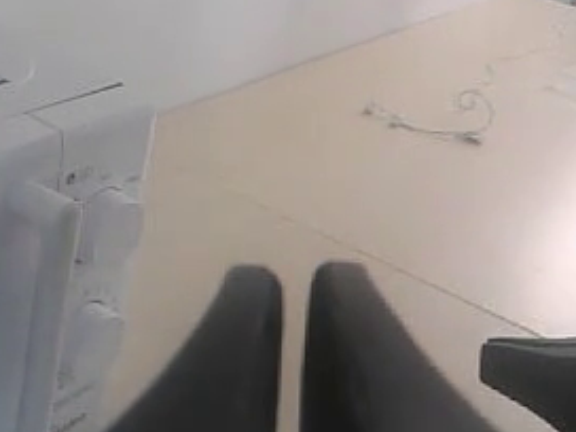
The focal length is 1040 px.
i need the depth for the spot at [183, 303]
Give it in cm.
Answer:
87.1 centimeters
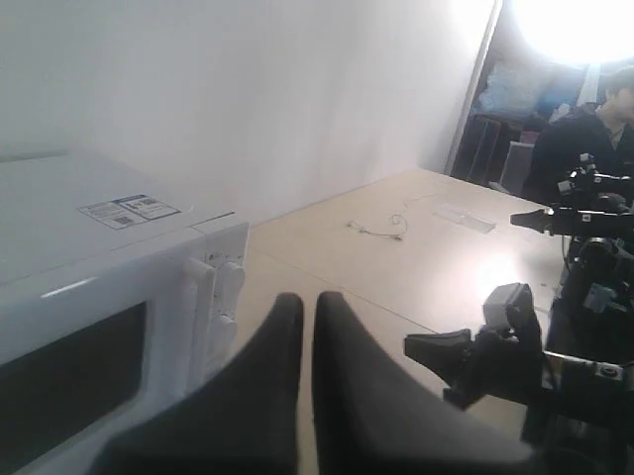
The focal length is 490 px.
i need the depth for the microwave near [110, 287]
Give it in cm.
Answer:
40.9 centimeters
